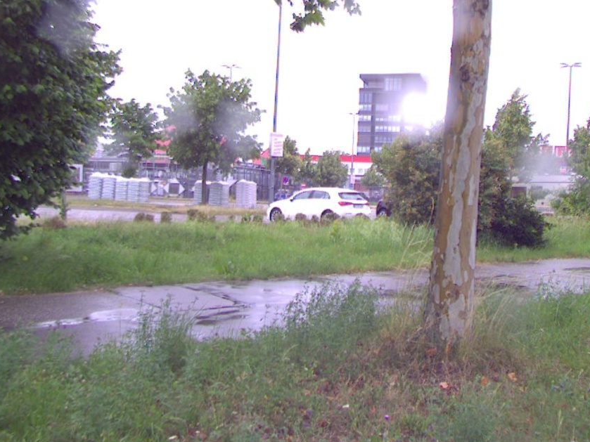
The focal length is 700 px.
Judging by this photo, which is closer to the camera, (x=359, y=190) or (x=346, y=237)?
(x=346, y=237)

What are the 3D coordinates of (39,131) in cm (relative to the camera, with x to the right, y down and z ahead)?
(-323, -109, 885)

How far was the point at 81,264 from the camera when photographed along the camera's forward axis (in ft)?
34.6

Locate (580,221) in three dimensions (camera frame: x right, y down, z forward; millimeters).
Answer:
(8703, 10, 21198)

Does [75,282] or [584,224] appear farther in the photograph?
[584,224]

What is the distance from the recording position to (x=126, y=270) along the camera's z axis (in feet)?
35.8

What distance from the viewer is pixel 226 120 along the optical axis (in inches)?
1451

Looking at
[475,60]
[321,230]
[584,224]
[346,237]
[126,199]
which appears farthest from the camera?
[126,199]

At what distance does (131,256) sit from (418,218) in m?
8.03

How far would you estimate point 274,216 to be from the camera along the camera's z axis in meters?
21.4

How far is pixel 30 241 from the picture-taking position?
12910mm

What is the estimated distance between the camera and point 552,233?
1974 cm

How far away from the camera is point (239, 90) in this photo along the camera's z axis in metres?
36.7

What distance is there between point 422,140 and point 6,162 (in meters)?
11.6

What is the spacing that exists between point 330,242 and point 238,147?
2244cm

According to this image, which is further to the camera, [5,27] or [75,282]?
[75,282]

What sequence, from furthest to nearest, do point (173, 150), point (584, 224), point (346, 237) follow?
point (173, 150)
point (584, 224)
point (346, 237)

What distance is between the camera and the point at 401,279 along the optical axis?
524 centimetres

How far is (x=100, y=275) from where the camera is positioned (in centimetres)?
1053

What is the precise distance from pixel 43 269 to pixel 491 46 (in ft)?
23.1

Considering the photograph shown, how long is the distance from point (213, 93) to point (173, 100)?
2.44 metres

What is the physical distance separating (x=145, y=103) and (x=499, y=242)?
44.4 meters

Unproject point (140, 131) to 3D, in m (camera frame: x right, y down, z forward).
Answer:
(-12.57, -7.11, 57.04)
